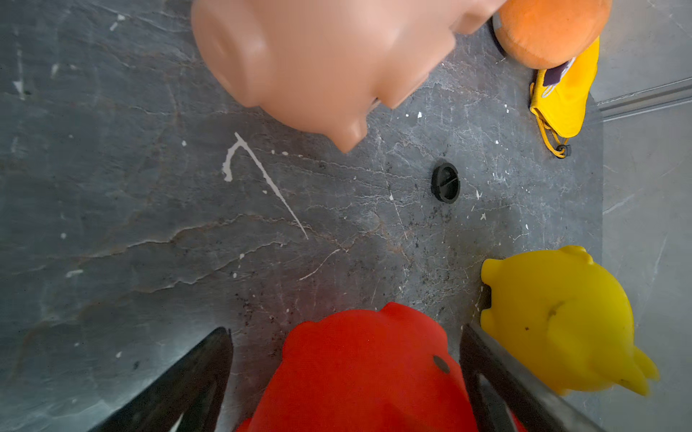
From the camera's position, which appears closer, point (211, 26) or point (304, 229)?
point (211, 26)

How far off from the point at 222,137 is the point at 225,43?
60 millimetres

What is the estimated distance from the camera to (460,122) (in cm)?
24.7

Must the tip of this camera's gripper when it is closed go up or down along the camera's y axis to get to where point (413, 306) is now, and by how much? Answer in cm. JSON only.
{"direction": "down", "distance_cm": 2.7}

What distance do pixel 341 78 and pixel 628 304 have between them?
0.915 ft

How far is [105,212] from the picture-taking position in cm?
10.2

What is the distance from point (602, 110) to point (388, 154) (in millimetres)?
727

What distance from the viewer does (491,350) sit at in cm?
8.0

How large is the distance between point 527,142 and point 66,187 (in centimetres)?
43.7

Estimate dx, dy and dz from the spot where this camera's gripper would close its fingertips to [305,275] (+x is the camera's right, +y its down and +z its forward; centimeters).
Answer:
(-2.5, -1.1, 5.4)

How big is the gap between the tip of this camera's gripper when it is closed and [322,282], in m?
0.06

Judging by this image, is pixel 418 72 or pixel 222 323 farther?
pixel 222 323

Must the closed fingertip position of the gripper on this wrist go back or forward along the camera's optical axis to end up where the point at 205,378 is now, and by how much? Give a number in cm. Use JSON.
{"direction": "back", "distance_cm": 1.8}

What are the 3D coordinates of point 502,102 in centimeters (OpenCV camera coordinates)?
(19.5, -12.0, 29.8)

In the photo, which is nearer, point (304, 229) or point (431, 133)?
point (304, 229)

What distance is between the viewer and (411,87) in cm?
8.0

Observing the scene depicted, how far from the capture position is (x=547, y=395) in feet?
0.20

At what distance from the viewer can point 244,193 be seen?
0.13 m

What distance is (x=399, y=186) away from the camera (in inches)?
7.70

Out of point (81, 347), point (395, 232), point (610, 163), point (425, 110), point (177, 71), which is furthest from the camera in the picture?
point (610, 163)

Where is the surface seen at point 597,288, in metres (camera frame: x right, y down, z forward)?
(0.202, 0.061, 0.193)

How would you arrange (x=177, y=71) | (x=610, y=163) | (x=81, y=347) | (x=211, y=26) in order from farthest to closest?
1. (x=610, y=163)
2. (x=177, y=71)
3. (x=81, y=347)
4. (x=211, y=26)

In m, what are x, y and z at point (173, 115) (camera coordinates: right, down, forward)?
(-0.082, -0.041, 0.116)

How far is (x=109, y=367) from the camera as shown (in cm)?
10.1

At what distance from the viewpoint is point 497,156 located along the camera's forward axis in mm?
285

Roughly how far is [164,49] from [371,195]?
13.9 cm

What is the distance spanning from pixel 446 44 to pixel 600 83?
0.74 m
